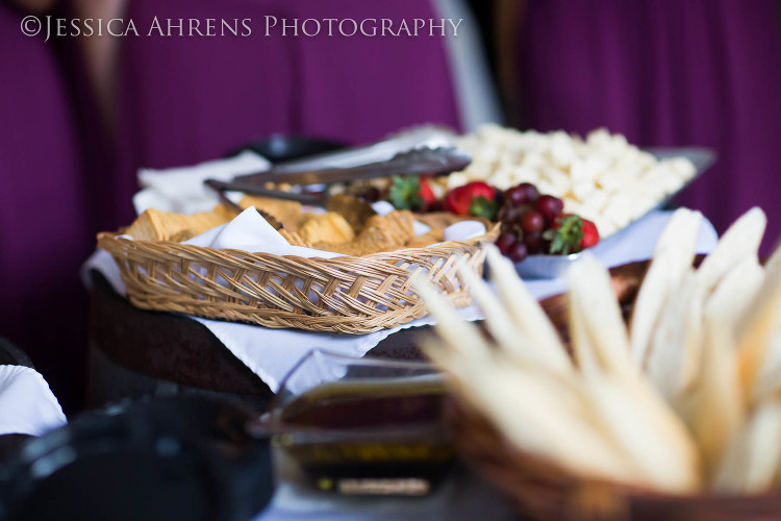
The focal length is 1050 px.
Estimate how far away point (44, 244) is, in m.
1.32
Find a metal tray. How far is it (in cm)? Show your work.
Position in the image: (563, 262)
Endpoints: (526, 278), (713, 151)
Span in pixels = √((713 − 526)² + (278 − 151)²) = 226 px
Real span ≈ 17.8 cm
Depth = focal length × real span / span in pixels = 1050 × 17.8 / 226 = 82.7 cm
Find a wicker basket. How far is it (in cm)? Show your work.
Position in the image: (288, 282)
Endpoints: (123, 279), (479, 270)
Span in pixels = √((479 − 123)² + (279 − 270)²) = 356 px
Real span ≈ 24.3 cm
Depth = focal length × real span / span in pixels = 1050 × 24.3 / 356 = 71.7 cm
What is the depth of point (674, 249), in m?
0.58
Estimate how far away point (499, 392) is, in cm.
48.1
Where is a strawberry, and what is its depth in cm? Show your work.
Position in the image: (571, 234)
Endpoints: (544, 238), (598, 231)
Span in pixels = √((598 − 544)² + (238 − 231)²) = 54 px
Real span ≈ 4.3 cm
Depth = focal length × real span / span in pixels = 1050 × 4.3 / 54 = 83.6 cm
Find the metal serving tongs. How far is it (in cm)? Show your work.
Position in the image: (354, 167)
Endpoints: (210, 188), (467, 152)
Span in pixels = √((467 − 210)² + (188 − 152)²) = 260 px
Real span ≈ 24.1 cm
Depth = focal length × real span / span in pixels = 1050 × 24.1 / 260 = 97.3 cm
